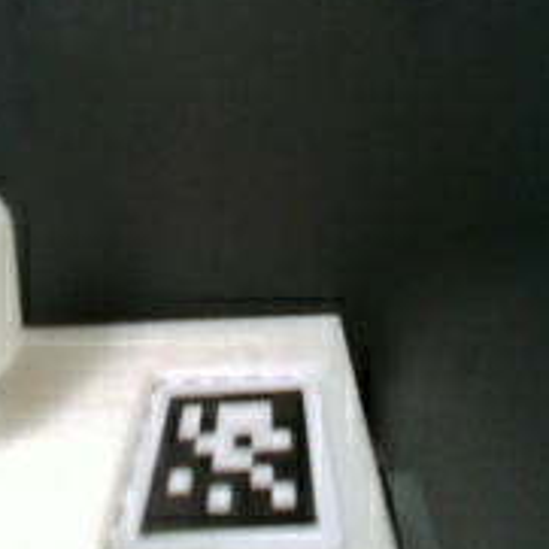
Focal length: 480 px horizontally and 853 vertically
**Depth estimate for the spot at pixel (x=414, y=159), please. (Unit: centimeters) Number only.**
8.5

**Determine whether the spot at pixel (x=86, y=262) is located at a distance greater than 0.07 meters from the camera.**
yes

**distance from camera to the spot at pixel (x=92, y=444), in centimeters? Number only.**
6.6

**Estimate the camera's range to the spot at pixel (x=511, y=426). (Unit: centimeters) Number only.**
9.4

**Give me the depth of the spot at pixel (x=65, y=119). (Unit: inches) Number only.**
3.4

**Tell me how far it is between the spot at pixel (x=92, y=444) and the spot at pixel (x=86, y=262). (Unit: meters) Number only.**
0.031

